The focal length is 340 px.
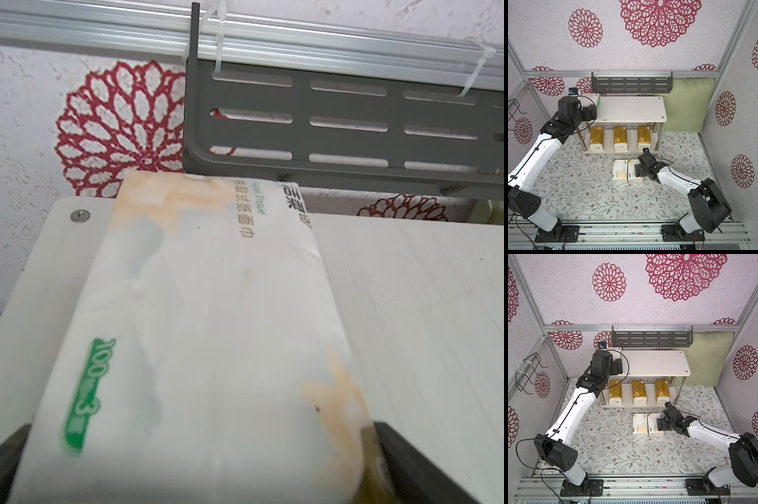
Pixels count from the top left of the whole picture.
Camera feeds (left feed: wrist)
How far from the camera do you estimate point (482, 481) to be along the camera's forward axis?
14.7 cm

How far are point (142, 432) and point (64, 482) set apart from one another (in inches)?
0.64

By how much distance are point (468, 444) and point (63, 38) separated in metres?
0.39

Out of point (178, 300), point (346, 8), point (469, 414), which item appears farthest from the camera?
point (346, 8)

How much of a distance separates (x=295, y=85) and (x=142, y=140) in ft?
0.59

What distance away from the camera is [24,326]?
0.491 feet

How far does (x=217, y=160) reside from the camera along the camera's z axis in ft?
0.91

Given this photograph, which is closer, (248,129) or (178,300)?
(178,300)

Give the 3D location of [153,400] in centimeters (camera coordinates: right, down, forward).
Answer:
(-2.3, 3.2, 7.6)

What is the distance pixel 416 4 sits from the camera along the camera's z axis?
1.042ft

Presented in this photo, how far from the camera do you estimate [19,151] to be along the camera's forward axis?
1.166 ft

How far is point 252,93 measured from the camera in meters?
0.30

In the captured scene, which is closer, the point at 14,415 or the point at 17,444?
the point at 17,444

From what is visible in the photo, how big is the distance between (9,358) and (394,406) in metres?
0.17

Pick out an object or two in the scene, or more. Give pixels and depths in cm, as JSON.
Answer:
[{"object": "white tissue pack", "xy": [203, 317], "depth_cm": 9.5}]

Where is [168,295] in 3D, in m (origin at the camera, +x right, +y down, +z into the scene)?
(-0.025, 0.012, 0.098)

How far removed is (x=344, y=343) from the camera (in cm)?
9.9

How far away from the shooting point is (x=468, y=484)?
5.72 inches
